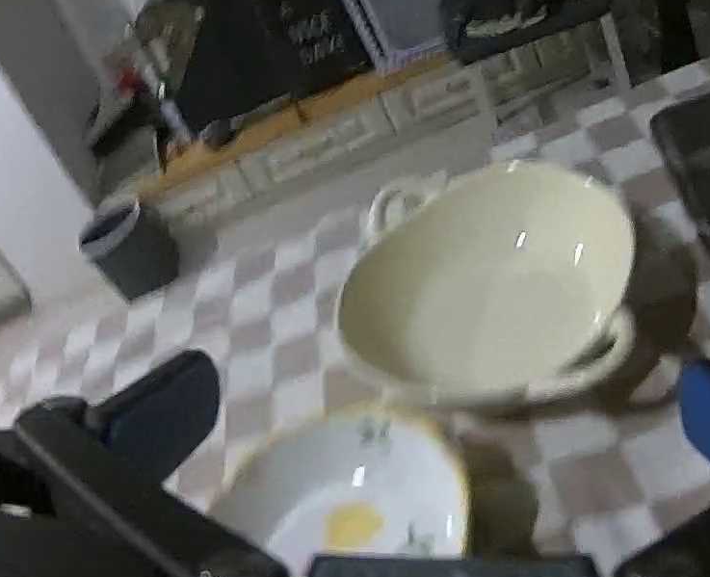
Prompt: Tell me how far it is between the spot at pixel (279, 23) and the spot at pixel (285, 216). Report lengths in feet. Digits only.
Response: 1.9

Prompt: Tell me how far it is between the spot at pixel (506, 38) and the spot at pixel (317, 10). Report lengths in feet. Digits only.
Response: 2.2

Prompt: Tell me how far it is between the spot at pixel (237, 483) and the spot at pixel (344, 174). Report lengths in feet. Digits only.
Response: 6.1

